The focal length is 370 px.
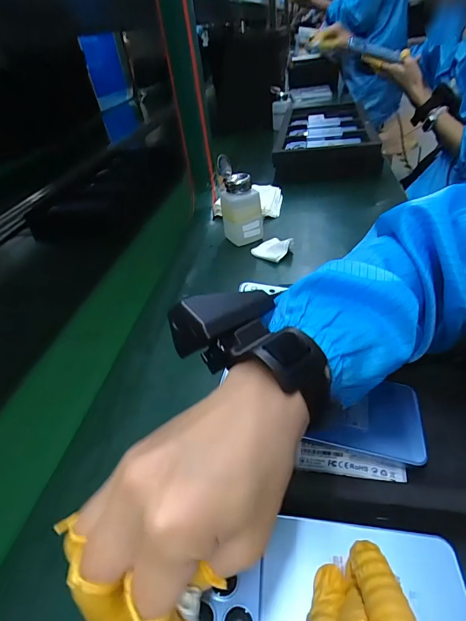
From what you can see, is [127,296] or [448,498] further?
[127,296]

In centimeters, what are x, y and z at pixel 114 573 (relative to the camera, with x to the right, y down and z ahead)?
(-4.9, 10.9, 15.5)

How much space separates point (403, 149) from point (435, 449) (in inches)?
63.63

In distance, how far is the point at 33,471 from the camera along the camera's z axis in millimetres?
430

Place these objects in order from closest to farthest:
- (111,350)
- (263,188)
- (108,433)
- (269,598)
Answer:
(269,598) < (108,433) < (111,350) < (263,188)

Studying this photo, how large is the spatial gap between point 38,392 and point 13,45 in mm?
1284

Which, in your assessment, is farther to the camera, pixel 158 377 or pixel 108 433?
pixel 158 377

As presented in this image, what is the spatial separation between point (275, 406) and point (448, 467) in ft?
0.583

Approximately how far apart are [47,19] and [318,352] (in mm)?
1440

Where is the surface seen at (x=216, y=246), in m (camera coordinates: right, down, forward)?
(-0.027, -0.102, 0.599)

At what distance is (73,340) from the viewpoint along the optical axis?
0.459 meters

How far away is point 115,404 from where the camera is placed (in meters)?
0.368

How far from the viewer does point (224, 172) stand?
547mm

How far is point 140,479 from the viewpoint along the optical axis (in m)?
0.154

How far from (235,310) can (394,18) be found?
4.901 ft

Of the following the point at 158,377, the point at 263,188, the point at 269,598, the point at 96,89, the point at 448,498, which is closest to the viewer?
the point at 269,598

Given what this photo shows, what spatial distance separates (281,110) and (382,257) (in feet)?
3.170

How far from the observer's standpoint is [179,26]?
50.5 cm

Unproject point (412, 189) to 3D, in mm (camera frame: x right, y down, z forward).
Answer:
(465, -314, 967)

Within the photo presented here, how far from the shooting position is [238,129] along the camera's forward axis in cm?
112.6

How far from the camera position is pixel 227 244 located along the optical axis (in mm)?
606

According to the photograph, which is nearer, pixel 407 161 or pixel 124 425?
pixel 124 425

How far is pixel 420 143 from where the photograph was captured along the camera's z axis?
1589 mm
